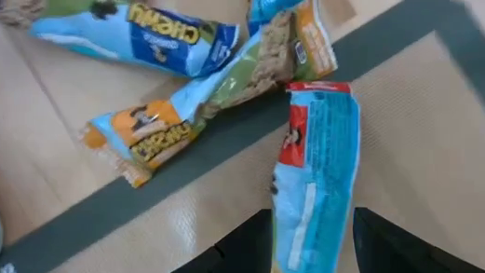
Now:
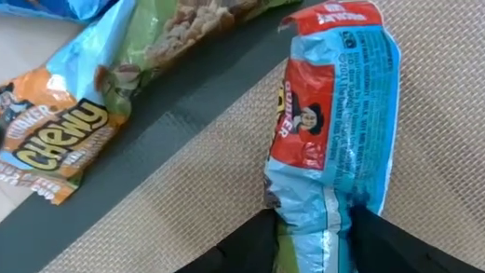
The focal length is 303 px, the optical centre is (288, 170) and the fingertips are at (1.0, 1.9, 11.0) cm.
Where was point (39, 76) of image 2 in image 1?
[164, 104]
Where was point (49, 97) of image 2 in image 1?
[167, 116]
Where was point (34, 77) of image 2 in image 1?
[162, 105]
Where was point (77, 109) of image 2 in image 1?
[180, 125]
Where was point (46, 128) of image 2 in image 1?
[156, 134]
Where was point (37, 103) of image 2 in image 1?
[159, 119]
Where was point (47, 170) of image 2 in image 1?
[141, 161]
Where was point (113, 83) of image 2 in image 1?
[201, 113]
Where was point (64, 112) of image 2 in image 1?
[172, 126]
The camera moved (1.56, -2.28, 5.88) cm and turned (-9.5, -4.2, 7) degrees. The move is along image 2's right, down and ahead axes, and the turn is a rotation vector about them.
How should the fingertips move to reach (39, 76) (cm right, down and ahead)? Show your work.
Same point in image 1: (164, 104)
Lens distortion: small
Corrected for the turn = (164, 104) rotated by (9.5, 4.2, -7) degrees = (174, 67)
Disparity in x = 174 - 39 = 135 px
Pixels from centre = 174 - 288 = -114 px
Depth = (focal length * move right - pixels from centre * move ahead) / disparity = (303 * 1.56 - (-114) * 5.88) / 135 = (472.68 - (-670.32)) / 135 = 1143 / 135 = 8.5 cm
Right of the camera = (x - centre x) * depth / focal length = (39 - 288) * 8.5 / 303 = -7.0 cm
Down from the camera = (y - centre y) * depth / focal length = (76 - 170) * 8.5 / 303 = -2.6 cm
Offset = (right, down, depth) - fingertips = (-7.0, -2.6, 8.5) - (1.0, 1.9, 11.0) = (-8.0, -4.5, -2.5) cm
Between the fingers? no
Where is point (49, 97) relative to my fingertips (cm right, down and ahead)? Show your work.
Same point in image 1: (167, 116)
Lens distortion: small
Corrected for the turn = (167, 116) rotated by (9.5, 4.2, -7) degrees = (179, 79)
Disparity in x = 179 - 49 = 130 px
Pixels from centre = 179 - 288 = -109 px
Depth = (focal length * move right - pixels from centre * move ahead) / disparity = (303 * 1.56 - (-109) * 5.88) / 130 = (472.68 - (-640.92)) / 130 = 1113.6 / 130 = 8.6 cm
Right of the camera = (x - centre x) * depth / focal length = (49 - 288) * 8.6 / 303 = -6.8 cm
Down from the camera = (y - centre y) * depth / focal length = (97 - 170) * 8.6 / 303 = -2.1 cm
Offset = (right, down, depth) - fingertips = (-6.8, -2.1, 8.6) - (1.0, 1.9, 11.0) = (-7.8, -4.0, -2.4) cm
Between the fingers? no
